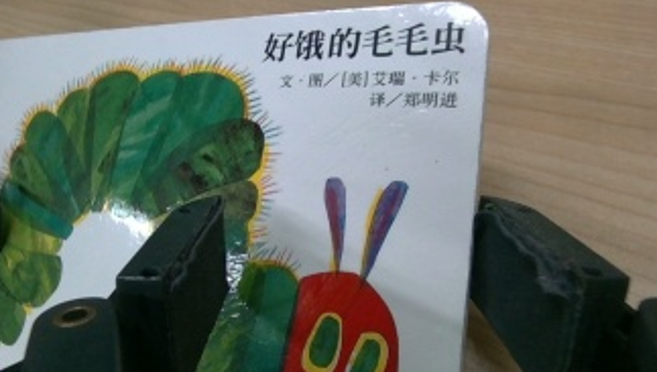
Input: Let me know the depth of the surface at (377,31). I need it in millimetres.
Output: Looks like 103 mm.
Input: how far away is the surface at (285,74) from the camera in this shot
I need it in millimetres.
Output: About 98 mm.
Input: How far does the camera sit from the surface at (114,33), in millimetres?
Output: 131 mm, roughly.
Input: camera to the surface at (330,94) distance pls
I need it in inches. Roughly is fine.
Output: Roughly 4 in from the viewpoint.
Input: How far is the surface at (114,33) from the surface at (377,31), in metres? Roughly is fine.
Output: Around 0.08 m, point to point.
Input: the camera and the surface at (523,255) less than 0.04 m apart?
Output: no
